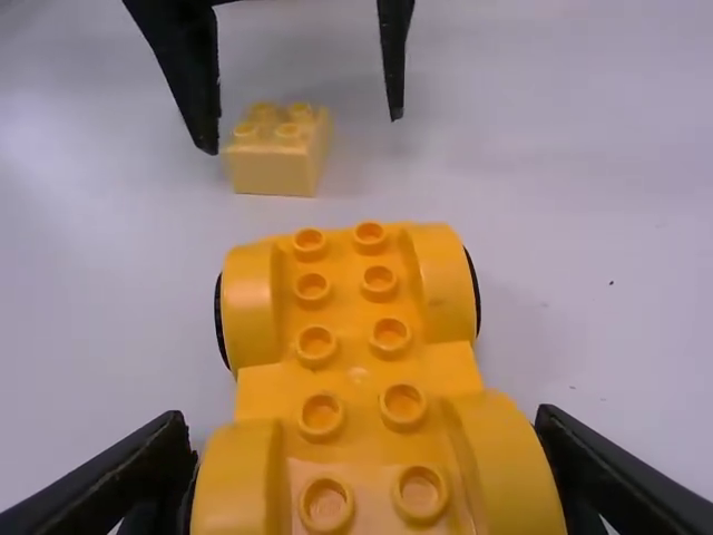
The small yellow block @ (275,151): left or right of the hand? left
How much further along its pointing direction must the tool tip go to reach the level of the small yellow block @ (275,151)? 8.7 cm
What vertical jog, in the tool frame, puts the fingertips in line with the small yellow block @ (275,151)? up: 4.4 cm
